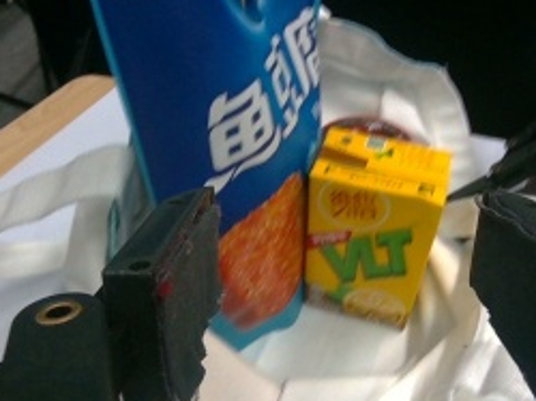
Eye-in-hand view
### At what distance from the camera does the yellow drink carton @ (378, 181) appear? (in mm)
217 millimetres, roughly.

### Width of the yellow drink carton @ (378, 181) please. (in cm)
That'd be about 6.2 centimetres.

